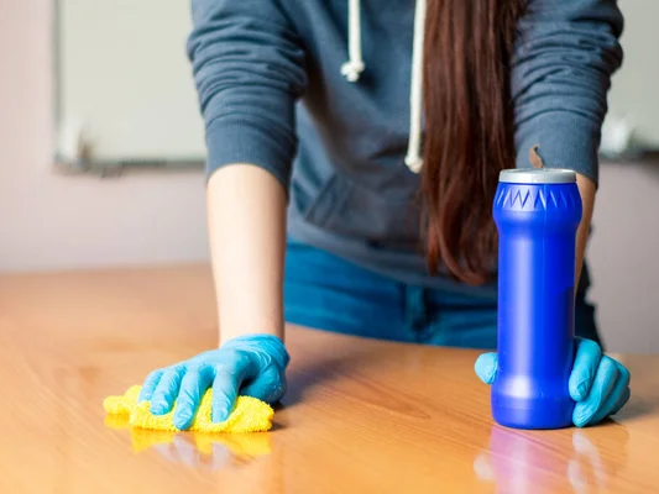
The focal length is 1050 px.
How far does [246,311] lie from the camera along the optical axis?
0.97 metres

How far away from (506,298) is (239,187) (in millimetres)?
330

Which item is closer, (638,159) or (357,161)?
(357,161)

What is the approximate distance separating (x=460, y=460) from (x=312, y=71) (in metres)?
0.58

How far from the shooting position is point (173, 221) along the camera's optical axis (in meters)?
2.02

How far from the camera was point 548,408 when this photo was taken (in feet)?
2.59

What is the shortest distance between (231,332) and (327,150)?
0.37 meters

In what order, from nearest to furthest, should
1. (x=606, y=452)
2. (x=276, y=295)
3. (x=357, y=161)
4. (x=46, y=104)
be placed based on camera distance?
(x=606, y=452)
(x=276, y=295)
(x=357, y=161)
(x=46, y=104)

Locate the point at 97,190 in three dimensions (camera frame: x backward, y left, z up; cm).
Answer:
(-195, 43, 10)

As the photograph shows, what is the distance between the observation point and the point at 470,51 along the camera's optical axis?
1.04 metres

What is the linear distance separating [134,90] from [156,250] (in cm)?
31

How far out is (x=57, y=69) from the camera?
1.88 m

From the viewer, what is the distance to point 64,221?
1.94 metres

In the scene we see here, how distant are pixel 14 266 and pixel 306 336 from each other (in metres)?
0.91

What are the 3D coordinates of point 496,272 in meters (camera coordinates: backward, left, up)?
(-1.22, -0.19, -0.03)

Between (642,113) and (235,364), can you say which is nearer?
(235,364)

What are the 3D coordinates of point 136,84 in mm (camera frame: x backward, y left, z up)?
(-1915, 351, 296)

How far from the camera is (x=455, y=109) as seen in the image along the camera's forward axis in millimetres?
1042

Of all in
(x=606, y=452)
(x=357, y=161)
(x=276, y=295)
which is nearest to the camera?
(x=606, y=452)

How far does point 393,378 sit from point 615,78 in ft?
4.40

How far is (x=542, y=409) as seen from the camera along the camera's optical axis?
79 cm

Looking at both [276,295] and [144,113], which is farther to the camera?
[144,113]

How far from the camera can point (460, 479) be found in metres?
0.68
